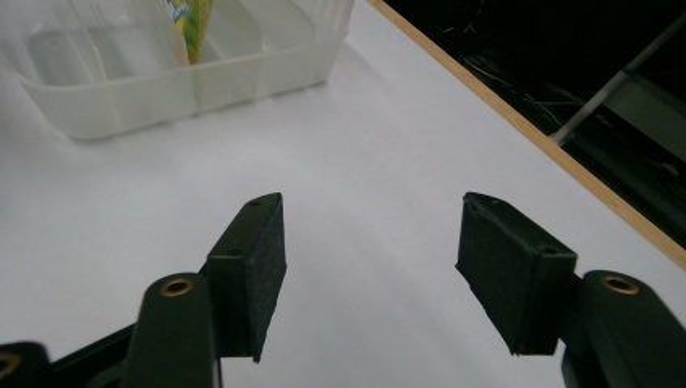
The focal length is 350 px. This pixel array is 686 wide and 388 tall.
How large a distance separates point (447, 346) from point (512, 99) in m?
1.72

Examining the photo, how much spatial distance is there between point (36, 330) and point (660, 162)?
7.170 ft

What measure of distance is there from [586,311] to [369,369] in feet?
0.51

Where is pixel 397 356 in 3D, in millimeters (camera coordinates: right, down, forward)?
(31, 94, 201)

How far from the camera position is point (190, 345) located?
5.2cm

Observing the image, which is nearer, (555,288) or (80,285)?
(555,288)

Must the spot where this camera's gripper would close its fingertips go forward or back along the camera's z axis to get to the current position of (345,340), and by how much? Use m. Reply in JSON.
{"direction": "forward", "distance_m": 0.087}

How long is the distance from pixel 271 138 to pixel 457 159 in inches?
6.45

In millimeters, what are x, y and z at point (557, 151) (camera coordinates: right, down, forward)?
(238, -47, 387)

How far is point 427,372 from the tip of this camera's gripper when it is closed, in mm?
136

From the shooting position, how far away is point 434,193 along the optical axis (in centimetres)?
28.4

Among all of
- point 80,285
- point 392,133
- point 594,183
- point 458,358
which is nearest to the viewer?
point 80,285

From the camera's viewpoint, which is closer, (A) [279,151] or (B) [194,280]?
(B) [194,280]

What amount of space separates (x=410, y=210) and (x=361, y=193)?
0.04m

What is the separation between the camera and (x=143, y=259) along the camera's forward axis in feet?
0.64

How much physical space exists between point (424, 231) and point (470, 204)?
0.17m

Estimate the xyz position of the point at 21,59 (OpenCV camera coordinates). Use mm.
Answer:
(-235, -99, 256)

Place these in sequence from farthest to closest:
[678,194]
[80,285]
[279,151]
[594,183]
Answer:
[678,194] > [594,183] > [279,151] > [80,285]

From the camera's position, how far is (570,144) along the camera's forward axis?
1.58 m

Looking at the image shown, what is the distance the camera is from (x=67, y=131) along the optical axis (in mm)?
216

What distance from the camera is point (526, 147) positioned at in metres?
0.35

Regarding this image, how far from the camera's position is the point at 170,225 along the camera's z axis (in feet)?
0.69

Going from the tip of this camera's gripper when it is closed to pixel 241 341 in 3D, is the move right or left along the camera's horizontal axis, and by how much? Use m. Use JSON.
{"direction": "left", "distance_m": 0.029}

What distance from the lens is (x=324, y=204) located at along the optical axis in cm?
25.0

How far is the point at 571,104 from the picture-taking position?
1671 millimetres

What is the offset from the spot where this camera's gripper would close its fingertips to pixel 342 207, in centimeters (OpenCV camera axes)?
(-0.9, 0.4, 13.9)
